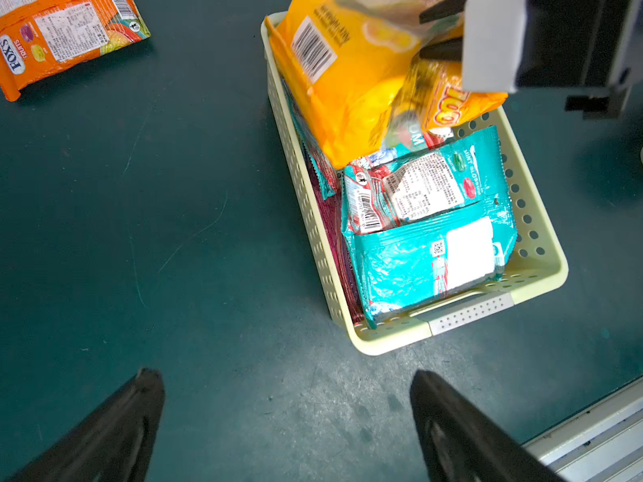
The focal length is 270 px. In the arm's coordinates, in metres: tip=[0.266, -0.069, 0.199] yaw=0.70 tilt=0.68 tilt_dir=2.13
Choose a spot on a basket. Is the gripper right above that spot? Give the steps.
Basket: at (390, 340)
Going straight down, the gripper lands at: (266, 326)
Offset right in the picture ≈ 0.091 m
Offset up in the picture ≈ -0.002 m
Picture right, in the arm's axes = (cos(yaw), sin(yaw)) = (cos(0.70), sin(0.70)) = (0.765, 0.644)
Picture up, in the arm's axes = (-sin(yaw), cos(yaw)) = (-0.644, 0.765)
Move = offset right × picture right + offset up × picture up = 0.091 × (0.765, 0.644) + (-0.002) × (-0.644, 0.765) = (0.071, 0.057) m
Target = tip + move = (0.266, -0.069) + (0.071, 0.057) = (0.337, -0.012) m
Length of the move = √(0.071² + 0.057²) = 0.091 m
Lined up (within 0.02 m)? 0.091 ≥ 0.02, so no
